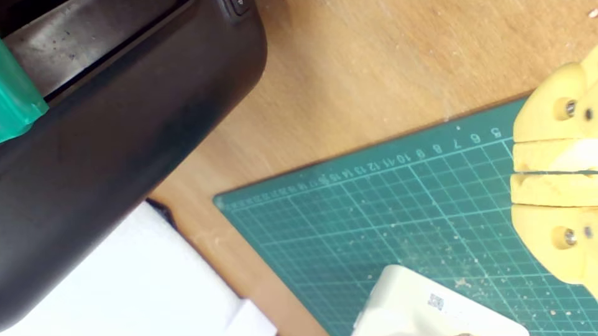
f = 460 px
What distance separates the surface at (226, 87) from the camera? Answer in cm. about 28.9 cm
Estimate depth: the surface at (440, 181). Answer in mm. about 366 mm
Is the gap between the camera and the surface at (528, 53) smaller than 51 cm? yes
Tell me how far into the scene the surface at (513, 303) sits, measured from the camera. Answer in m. about 0.416 m
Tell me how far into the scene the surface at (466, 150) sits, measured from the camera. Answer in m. about 0.338 m
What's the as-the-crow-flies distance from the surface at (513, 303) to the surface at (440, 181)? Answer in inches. about 5.5 in
